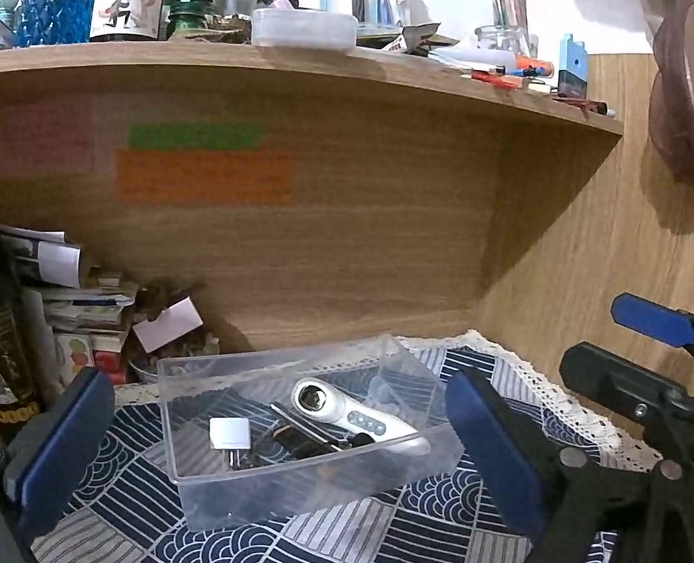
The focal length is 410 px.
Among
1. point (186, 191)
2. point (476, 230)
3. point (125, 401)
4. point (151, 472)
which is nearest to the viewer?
point (151, 472)

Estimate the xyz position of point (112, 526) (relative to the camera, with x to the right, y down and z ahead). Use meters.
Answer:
(-0.175, 0.201, 0.240)

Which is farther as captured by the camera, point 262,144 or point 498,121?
point 498,121

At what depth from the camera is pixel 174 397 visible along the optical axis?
38.7 cm

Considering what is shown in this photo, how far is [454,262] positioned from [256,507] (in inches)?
17.78

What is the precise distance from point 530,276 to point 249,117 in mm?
425

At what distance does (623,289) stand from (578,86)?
239 millimetres

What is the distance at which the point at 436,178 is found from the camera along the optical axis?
54.3cm

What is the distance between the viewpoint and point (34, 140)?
335mm

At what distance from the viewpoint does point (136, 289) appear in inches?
15.24

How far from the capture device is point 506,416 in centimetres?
9.2

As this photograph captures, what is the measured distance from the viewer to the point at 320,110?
45.1 centimetres

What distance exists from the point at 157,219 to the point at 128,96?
14.6 centimetres

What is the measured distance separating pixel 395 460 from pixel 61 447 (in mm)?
290

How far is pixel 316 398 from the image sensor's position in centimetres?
41.0

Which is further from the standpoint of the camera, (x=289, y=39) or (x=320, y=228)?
(x=320, y=228)

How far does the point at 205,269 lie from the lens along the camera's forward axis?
0.471m

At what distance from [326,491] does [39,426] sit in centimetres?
26.9

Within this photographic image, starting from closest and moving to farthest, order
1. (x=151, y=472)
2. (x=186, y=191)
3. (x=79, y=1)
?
(x=79, y=1)
(x=151, y=472)
(x=186, y=191)

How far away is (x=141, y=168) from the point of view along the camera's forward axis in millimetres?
400

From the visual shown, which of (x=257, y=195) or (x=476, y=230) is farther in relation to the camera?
(x=476, y=230)

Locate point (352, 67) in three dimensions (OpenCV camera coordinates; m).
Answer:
(0.008, -0.139, 0.240)

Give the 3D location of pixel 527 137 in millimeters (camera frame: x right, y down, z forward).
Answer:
(262, -195, 510)
